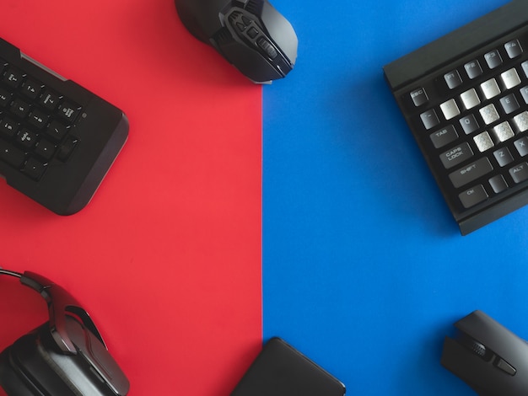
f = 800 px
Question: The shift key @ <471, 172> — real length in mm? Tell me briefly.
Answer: My estimate is 38 millimeters.

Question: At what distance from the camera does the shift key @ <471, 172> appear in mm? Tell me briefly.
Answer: 696 millimeters from the camera.

